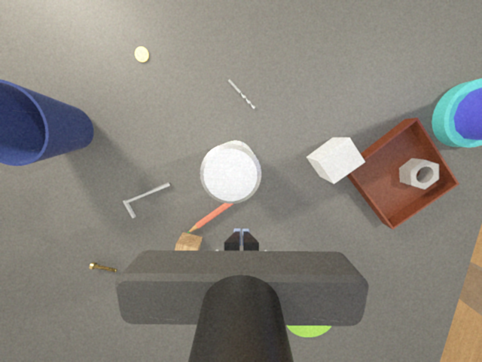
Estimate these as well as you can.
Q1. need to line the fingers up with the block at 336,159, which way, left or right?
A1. Right

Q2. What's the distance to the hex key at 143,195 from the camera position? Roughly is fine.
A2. 30 centimetres

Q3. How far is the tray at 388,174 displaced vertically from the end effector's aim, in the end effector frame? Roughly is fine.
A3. 4 centimetres up

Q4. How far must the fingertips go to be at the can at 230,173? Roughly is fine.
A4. 6 centimetres

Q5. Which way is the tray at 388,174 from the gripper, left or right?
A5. Right

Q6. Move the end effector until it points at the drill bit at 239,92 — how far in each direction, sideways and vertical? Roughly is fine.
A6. 0 centimetres left, 15 centimetres up

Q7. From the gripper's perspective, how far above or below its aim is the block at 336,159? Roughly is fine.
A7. 6 centimetres up

